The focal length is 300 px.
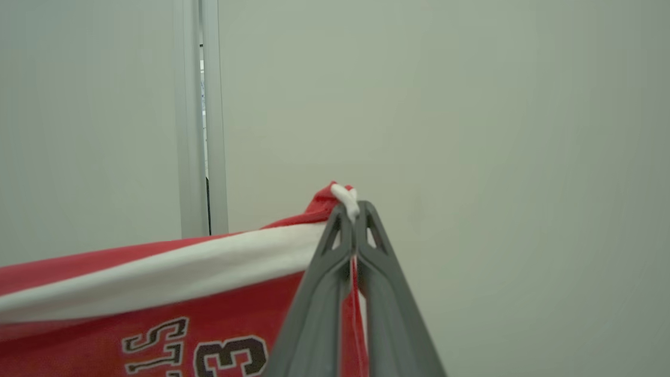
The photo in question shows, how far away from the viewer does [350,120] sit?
46.8 centimetres

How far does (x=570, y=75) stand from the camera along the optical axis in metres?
0.428

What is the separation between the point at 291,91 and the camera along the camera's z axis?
48.3cm

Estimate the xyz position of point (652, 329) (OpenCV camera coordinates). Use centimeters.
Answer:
(45.7, 20.3, 39.2)

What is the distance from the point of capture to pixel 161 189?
1.656 ft

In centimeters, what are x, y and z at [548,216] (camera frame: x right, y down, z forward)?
(31.4, 4.2, 42.2)

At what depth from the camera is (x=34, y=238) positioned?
1.735 feet

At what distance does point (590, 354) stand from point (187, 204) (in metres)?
0.654

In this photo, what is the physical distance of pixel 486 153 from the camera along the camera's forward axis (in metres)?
0.438

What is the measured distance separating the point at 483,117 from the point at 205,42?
18.58 inches

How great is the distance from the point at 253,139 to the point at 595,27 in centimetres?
55.7

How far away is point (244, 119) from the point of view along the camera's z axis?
491 mm

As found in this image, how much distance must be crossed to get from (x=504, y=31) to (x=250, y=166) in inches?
17.67

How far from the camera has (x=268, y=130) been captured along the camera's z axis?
48.5 centimetres

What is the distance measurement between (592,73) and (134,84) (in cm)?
74.5

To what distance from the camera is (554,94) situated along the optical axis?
0.430 m

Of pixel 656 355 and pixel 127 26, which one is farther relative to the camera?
pixel 127 26

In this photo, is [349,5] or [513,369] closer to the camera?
[513,369]

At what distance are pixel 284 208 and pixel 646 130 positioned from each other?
55.8cm

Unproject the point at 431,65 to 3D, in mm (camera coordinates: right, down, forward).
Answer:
(150, -192, 454)
